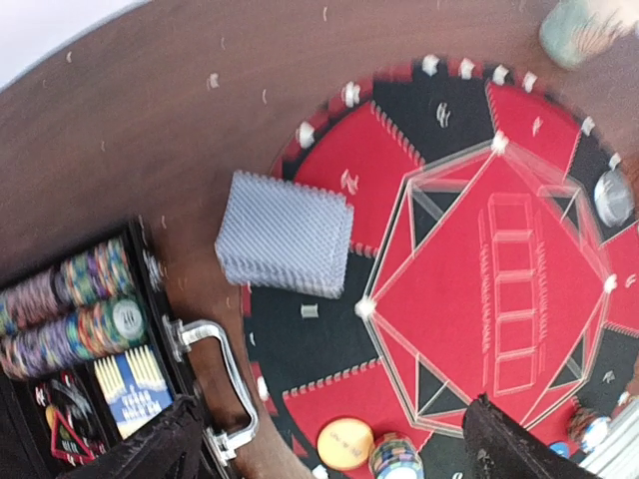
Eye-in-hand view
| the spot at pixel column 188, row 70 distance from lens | 28.4 cm |
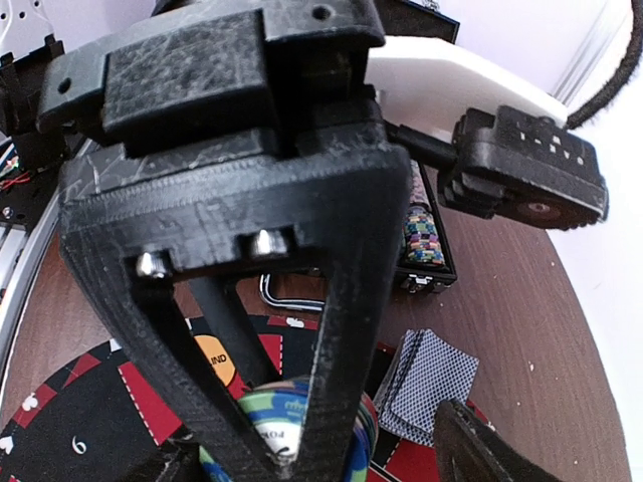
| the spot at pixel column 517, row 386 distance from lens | 31.1 cm |
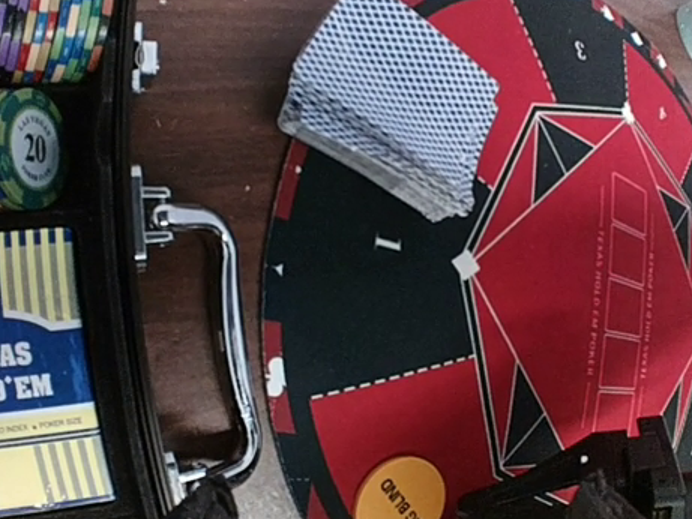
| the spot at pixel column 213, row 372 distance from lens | 18.9 cm |
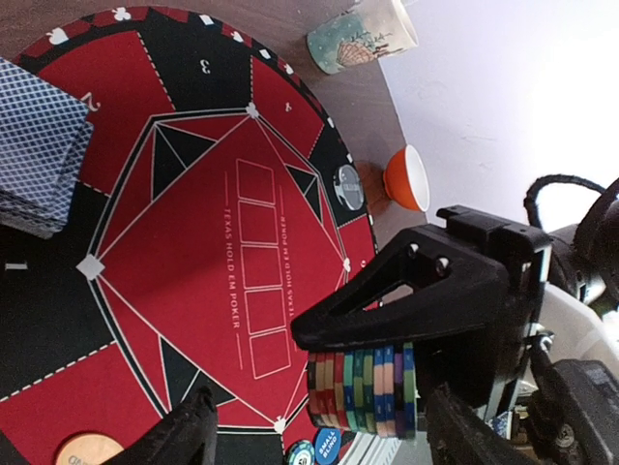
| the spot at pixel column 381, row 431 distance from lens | 9.8 cm |
